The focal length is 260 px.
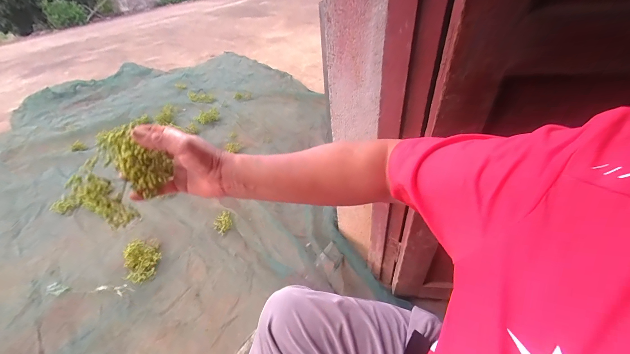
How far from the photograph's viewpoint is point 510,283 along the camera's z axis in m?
0.213

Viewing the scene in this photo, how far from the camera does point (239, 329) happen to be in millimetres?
895

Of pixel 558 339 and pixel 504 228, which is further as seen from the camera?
pixel 504 228

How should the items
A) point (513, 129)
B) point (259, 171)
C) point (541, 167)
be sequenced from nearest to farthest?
point (541, 167), point (259, 171), point (513, 129)

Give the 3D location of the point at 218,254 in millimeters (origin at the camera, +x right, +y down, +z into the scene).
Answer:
(-411, 331, 1128)

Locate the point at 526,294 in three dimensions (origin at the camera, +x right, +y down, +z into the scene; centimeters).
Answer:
(16.0, 8.9, 20.0)

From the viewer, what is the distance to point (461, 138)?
29.0 cm

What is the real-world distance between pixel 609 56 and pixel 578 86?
45 mm

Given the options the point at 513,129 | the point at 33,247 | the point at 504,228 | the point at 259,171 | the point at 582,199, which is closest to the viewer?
the point at 582,199

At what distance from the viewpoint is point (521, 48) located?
0.371m

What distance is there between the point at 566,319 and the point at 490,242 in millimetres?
68

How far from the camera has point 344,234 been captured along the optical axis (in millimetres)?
1006

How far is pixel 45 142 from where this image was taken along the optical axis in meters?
1.815

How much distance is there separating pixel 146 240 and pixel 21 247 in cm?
64.8

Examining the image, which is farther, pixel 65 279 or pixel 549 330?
pixel 65 279

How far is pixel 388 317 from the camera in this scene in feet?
1.587

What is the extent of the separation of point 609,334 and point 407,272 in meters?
0.658

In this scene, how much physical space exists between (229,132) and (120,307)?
1.164m

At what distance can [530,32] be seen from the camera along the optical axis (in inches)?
13.90

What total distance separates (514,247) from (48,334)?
139.7 cm

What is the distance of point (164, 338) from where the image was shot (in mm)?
877

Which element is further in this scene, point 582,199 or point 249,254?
point 249,254

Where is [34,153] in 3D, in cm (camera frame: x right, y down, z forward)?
(-183.0, -15.4, 172.7)
